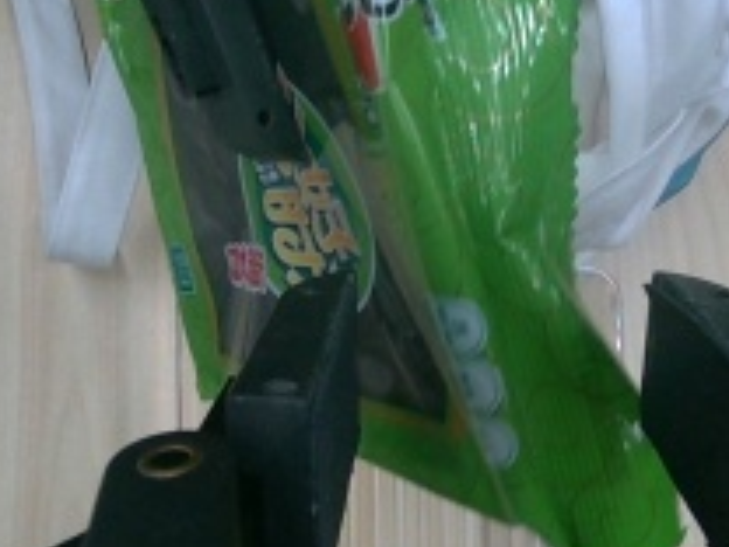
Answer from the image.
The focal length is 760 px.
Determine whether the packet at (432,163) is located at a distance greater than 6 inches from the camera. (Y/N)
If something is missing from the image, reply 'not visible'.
N
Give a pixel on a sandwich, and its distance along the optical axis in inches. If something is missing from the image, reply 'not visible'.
not visible
